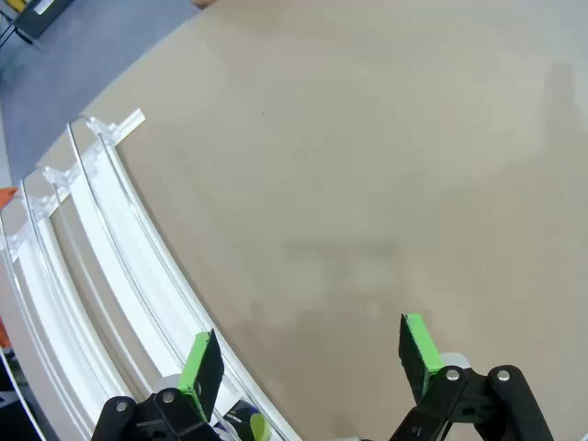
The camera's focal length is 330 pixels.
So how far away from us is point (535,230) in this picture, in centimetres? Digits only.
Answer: 22.6
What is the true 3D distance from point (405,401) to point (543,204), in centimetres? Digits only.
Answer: 19.7
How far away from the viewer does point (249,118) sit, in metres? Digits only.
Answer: 0.270
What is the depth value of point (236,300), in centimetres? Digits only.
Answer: 25.2
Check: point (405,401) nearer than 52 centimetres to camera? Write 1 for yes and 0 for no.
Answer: 1
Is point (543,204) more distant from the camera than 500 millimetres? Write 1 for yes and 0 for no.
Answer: 0
